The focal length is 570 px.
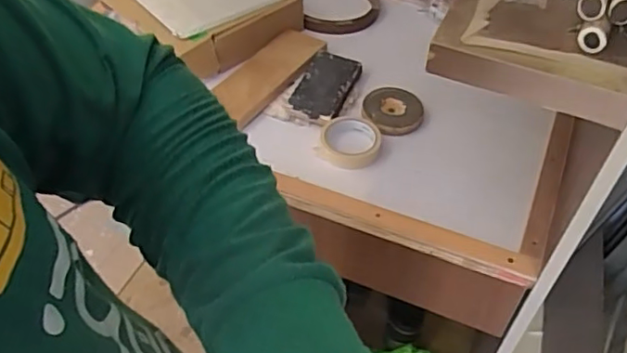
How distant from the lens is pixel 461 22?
593mm

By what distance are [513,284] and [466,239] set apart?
0.086 meters

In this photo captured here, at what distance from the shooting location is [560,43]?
558 mm

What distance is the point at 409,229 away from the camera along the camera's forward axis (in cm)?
77.7

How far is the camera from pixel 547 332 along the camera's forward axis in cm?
129.3

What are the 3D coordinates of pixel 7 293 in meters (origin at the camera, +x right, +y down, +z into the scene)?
(-0.114, 0.044, 0.221)

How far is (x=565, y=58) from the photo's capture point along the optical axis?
539mm

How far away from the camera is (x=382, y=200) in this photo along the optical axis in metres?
0.853

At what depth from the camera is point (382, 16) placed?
115.9cm

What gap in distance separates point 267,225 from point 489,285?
21.70 inches

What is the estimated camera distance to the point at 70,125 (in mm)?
313

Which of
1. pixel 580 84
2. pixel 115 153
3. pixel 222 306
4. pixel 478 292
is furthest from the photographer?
pixel 478 292

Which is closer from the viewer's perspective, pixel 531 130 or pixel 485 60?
pixel 485 60

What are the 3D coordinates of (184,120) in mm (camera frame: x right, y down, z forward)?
(-76, -33, 346)

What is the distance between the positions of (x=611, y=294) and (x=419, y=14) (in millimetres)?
750

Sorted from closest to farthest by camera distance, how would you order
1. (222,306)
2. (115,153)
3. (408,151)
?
(222,306) → (115,153) → (408,151)

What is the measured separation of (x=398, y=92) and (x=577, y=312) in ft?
2.350

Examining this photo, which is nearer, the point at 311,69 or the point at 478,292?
the point at 478,292

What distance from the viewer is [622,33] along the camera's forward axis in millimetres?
569

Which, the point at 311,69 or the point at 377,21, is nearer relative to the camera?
the point at 311,69

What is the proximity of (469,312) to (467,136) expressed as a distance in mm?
303

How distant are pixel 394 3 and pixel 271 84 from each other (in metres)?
0.382

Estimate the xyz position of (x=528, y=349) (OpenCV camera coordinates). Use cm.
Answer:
(51.2, 41.2, 131.4)
